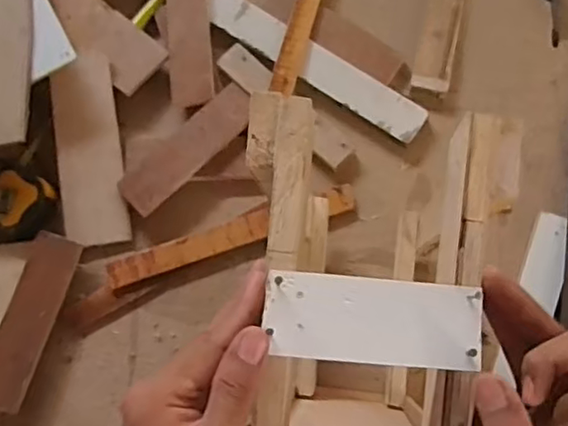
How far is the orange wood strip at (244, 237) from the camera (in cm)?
72.7
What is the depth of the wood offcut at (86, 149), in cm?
74.7
